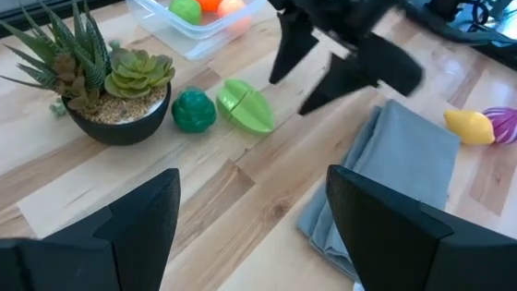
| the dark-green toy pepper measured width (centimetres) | 5 |
